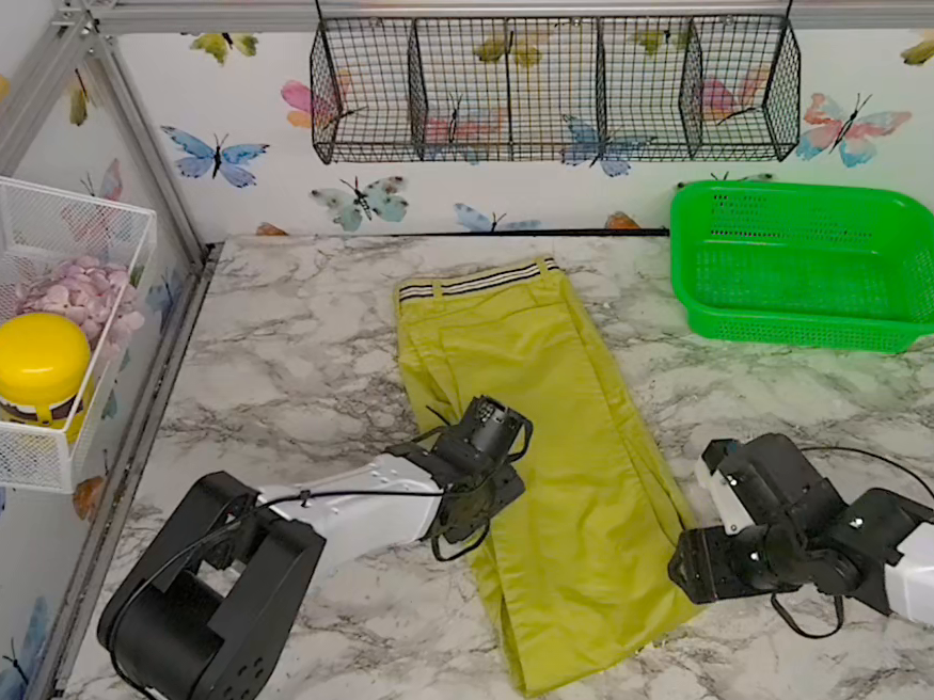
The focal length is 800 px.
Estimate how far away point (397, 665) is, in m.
0.850
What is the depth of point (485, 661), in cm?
85.5
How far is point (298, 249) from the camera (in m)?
1.245
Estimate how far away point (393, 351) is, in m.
1.107
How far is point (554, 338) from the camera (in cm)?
109.9
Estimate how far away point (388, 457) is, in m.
0.677
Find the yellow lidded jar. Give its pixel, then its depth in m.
(35, 364), 0.643 m
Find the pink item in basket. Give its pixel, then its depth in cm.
(95, 293), 70.1 cm
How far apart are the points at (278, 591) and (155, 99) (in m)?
0.832
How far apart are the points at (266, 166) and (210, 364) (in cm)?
29.3
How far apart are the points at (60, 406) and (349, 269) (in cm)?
58.9
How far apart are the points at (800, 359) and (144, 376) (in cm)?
92.1
